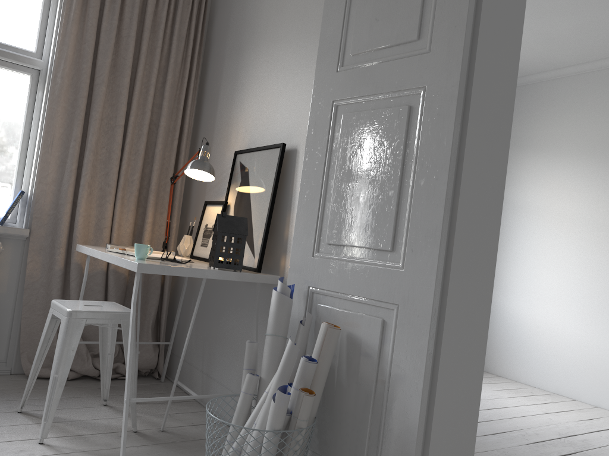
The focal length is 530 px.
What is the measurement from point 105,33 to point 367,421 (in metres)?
2.62

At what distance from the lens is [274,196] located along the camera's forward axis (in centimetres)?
244

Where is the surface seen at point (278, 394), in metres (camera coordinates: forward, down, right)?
(1.58, 0.51, -0.08)

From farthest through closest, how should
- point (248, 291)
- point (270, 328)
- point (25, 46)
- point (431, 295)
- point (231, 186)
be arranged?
point (25, 46)
point (231, 186)
point (248, 291)
point (270, 328)
point (431, 295)

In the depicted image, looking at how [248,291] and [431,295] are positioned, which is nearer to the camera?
[431,295]

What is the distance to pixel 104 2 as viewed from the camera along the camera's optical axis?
314cm

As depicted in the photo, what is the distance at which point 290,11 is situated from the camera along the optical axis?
2675 millimetres

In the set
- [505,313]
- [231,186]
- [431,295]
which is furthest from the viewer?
[505,313]

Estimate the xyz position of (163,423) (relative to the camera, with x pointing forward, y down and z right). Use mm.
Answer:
(2402, 898, -641)

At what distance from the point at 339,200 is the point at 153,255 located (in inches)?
40.0

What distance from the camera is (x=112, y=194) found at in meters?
3.12

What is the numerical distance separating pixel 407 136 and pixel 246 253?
1089 mm

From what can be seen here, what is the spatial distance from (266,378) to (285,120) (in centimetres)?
127

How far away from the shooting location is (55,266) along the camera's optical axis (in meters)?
2.96

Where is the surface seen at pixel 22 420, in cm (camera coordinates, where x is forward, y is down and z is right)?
(233, 86, -125)

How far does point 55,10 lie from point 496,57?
261 centimetres

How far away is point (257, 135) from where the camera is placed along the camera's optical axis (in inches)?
110

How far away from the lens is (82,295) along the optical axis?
2.81m

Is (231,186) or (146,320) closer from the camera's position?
(231,186)

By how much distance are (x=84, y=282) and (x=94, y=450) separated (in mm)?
961

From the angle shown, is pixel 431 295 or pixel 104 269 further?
pixel 104 269

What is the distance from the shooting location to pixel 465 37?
5.39ft

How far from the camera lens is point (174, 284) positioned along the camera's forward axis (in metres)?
3.44
